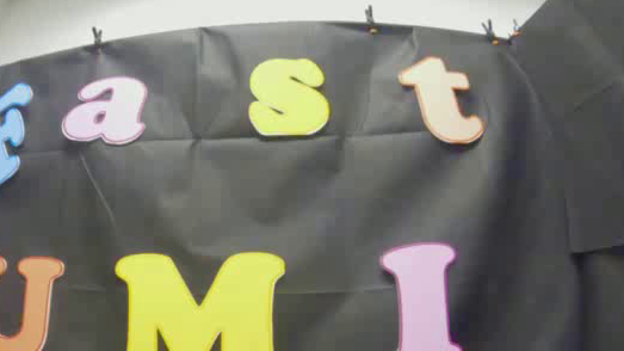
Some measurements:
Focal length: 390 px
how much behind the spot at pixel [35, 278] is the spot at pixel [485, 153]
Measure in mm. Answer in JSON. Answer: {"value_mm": 173}
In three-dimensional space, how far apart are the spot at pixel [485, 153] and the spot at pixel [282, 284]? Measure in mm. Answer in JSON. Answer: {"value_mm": 556}
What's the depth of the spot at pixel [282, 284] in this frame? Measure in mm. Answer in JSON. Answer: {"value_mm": 709}
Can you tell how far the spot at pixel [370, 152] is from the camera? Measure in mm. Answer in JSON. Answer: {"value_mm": 856}
